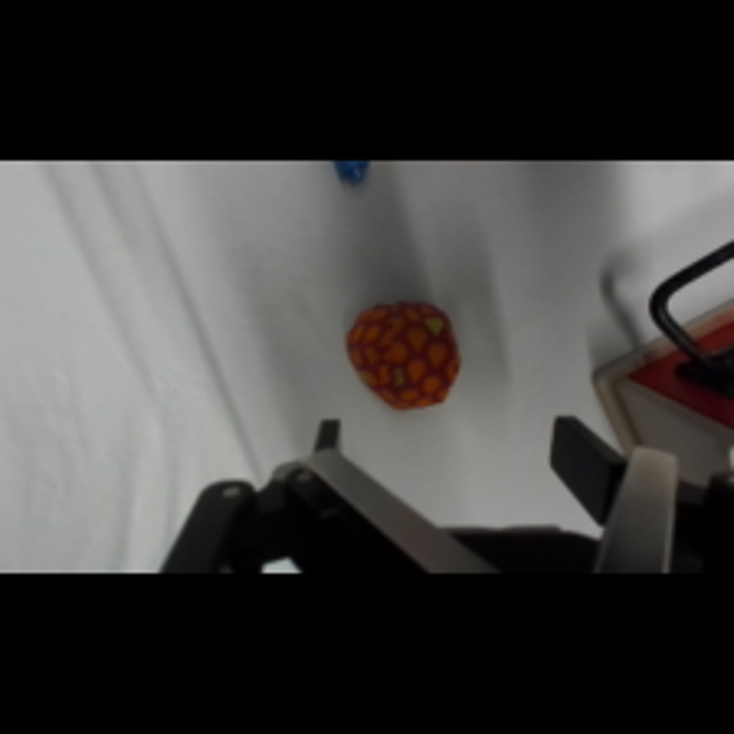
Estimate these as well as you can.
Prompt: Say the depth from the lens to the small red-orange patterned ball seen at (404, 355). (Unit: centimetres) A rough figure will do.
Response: 21

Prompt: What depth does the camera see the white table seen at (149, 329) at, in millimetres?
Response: 258

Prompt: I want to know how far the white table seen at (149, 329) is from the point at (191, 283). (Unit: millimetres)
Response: 43

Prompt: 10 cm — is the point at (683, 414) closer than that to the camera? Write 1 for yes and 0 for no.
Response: 0

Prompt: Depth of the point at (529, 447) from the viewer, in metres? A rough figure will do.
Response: 0.29

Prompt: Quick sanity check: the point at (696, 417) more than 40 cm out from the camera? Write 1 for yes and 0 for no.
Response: 0

